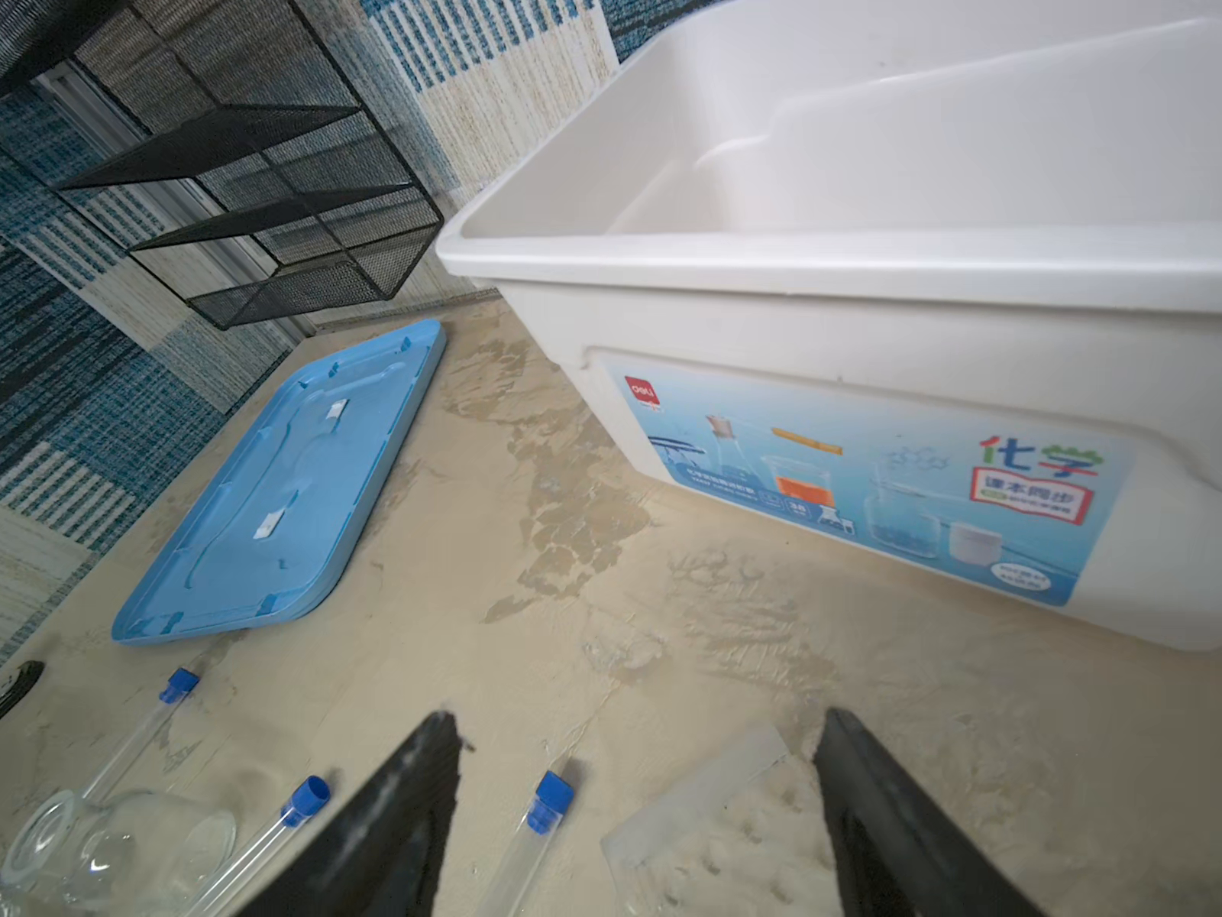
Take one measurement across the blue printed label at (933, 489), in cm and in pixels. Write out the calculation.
Physical span ≈ 17.7 cm
Endpoints: (644, 430), (1104, 524)
Span in the image = √((1104 − 644)² + (524 − 430)²) = 470 px
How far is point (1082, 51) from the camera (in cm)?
22.7
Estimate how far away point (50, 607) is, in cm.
58.6
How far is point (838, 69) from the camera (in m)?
0.284
